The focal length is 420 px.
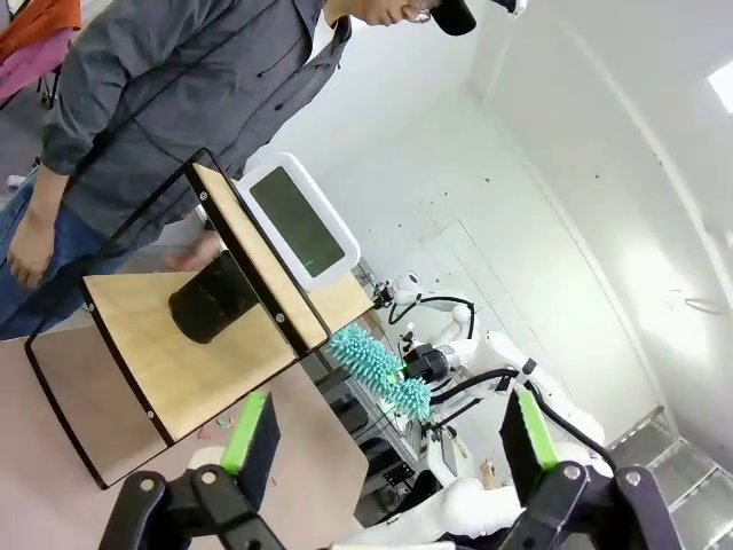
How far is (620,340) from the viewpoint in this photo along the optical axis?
10.834 feet

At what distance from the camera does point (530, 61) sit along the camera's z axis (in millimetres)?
2344

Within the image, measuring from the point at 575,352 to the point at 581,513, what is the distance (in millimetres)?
3791

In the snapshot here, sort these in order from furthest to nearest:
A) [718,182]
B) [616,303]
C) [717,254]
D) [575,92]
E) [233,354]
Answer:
[616,303] > [575,92] > [717,254] > [718,182] > [233,354]

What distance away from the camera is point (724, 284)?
1.70m

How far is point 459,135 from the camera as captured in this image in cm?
345.1

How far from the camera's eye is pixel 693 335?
7.460 ft

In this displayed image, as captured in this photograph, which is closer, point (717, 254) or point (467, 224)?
point (717, 254)

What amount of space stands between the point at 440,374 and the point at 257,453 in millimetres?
887

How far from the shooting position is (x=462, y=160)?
345.8 cm

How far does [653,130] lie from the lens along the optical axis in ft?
5.49

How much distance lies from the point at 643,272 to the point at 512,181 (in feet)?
4.49

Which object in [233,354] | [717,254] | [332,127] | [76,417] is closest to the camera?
[76,417]

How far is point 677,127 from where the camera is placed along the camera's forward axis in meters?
1.49

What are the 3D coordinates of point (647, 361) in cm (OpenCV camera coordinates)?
(263.6, 75.6, 324.6)

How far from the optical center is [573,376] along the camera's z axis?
3368 mm

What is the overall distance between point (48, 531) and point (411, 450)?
199.8 centimetres

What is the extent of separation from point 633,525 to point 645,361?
13.567 ft

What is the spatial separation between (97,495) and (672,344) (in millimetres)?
3564

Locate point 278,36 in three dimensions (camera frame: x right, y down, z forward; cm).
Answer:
(-13.6, -37.5, 55.1)

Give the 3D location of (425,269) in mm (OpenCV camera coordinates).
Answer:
(495, -96, 3520)

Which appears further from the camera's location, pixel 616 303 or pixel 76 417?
pixel 616 303

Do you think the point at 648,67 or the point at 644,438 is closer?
the point at 648,67
